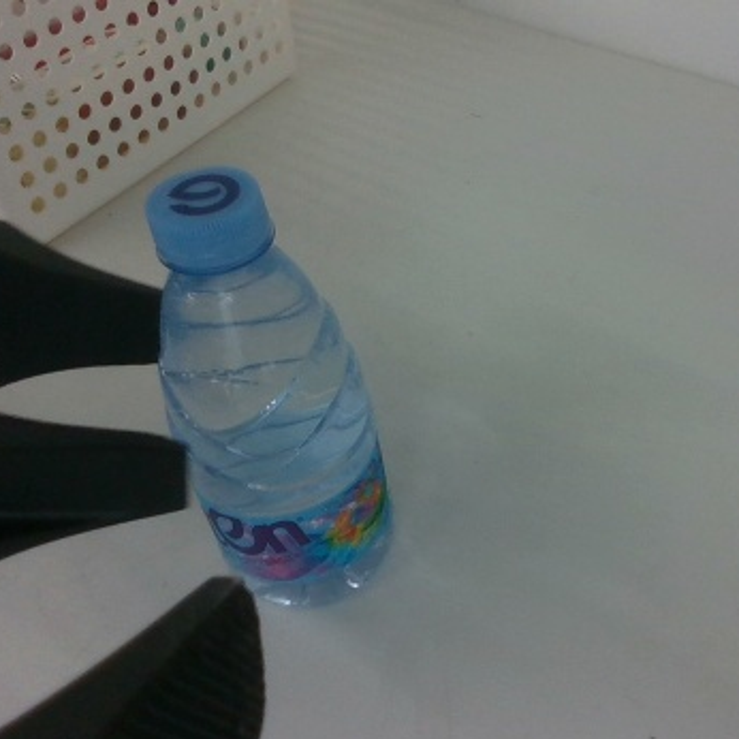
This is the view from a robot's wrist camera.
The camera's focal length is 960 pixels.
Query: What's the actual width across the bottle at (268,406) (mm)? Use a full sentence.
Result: The breadth of the bottle at (268,406) is about 60 mm.
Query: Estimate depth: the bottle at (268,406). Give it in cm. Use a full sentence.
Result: In this image, the depth of the bottle at (268,406) is roughly 29.0 cm.
